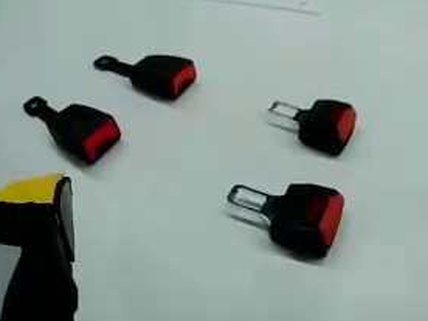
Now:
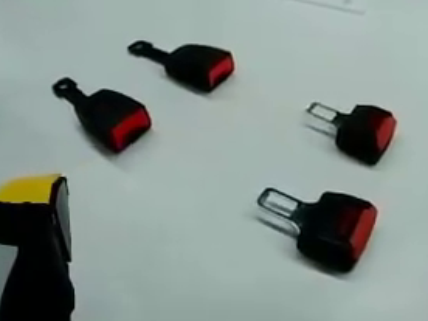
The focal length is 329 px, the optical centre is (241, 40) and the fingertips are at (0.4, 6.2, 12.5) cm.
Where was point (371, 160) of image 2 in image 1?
[334, 151]
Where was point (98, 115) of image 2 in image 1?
[69, 130]
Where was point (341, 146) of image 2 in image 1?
[304, 140]
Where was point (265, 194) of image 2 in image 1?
[235, 191]
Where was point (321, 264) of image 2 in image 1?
[295, 252]
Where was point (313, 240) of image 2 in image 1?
[284, 229]
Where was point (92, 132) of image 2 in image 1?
[65, 146]
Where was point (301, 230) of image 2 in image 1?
[272, 221]
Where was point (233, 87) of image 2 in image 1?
[196, 94]
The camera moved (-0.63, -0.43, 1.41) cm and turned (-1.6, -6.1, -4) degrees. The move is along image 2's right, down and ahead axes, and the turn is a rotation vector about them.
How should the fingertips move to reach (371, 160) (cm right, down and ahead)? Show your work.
In image 1: (334, 151)
Lens distortion: too large to triangulate
Estimated depth ≈ 26.5 cm
Right of the camera ≈ 11.6 cm
Down from the camera ≈ 10.8 cm
Offset = (right, down, depth) - fingertips = (11.6, 10.8, 26.5) - (0.4, 6.2, 12.5) = (11.2, 4.6, 14.0) cm
Between the fingers? no
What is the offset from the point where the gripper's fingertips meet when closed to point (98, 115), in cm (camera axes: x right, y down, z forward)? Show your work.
In image 1: (69, 130)
Lens distortion: too large to triangulate
Estimated depth ≈ 28.8 cm
Right of the camera ≈ -13.7 cm
Down from the camera ≈ 7.2 cm
Offset = (right, down, depth) - fingertips = (-13.7, 7.2, 28.8) - (0.4, 6.2, 12.5) = (-14.1, 1.0, 16.3) cm
Between the fingers? no
